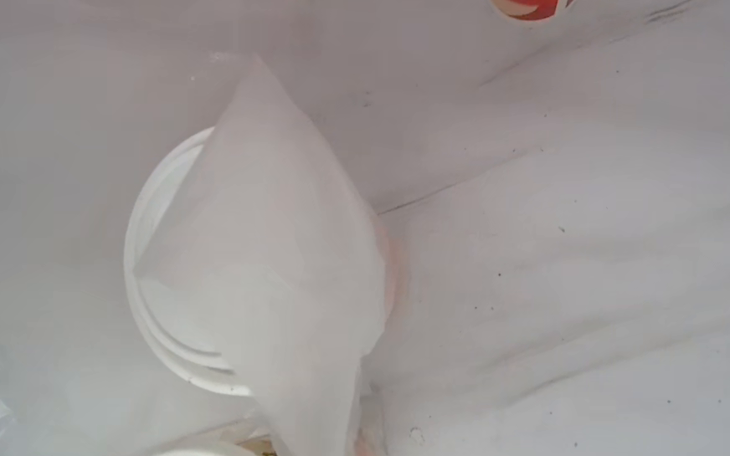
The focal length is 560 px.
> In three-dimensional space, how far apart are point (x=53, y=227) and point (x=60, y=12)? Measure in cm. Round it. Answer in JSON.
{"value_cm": 15}
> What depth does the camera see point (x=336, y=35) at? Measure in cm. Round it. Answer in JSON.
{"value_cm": 39}
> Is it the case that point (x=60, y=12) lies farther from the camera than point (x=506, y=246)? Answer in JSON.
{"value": true}
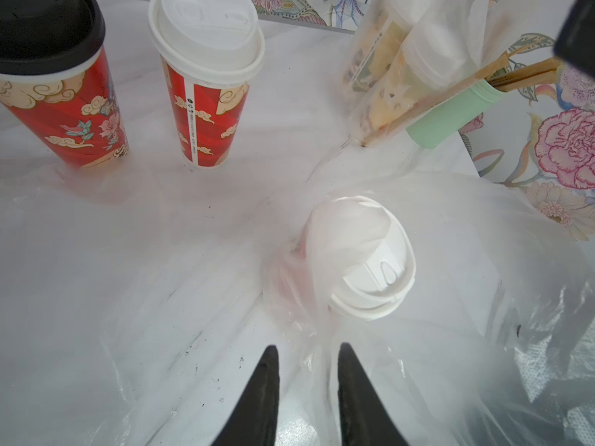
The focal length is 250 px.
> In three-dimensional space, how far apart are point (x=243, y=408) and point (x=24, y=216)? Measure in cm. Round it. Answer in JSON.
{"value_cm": 33}
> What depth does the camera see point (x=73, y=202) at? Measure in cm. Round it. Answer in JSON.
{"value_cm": 28}
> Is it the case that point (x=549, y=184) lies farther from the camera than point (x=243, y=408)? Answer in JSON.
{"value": true}
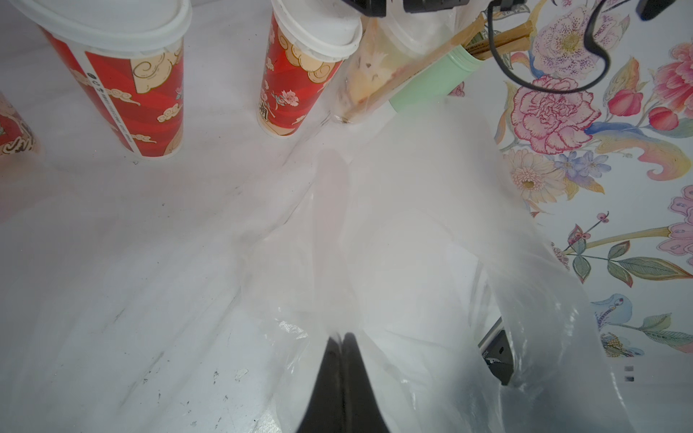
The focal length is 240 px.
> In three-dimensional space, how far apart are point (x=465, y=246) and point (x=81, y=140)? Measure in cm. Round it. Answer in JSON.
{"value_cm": 55}
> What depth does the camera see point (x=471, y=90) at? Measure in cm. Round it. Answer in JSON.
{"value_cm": 60}
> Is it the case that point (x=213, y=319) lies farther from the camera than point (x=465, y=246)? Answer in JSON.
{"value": false}
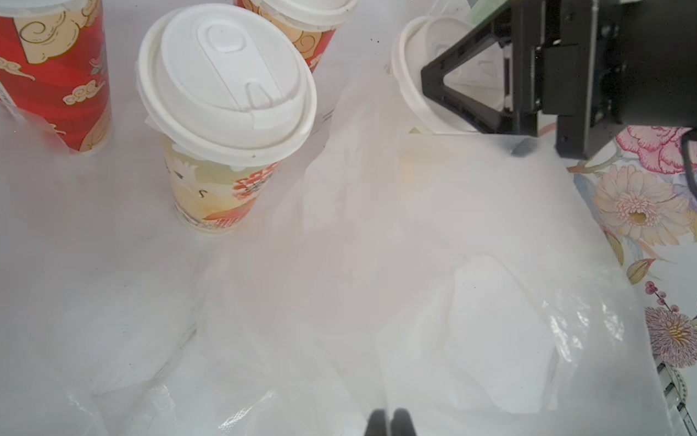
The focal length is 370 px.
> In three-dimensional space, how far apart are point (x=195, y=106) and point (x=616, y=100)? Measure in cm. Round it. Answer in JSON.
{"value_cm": 19}
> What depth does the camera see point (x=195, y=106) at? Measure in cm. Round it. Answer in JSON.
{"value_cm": 18}
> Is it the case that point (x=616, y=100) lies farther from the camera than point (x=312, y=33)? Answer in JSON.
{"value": false}
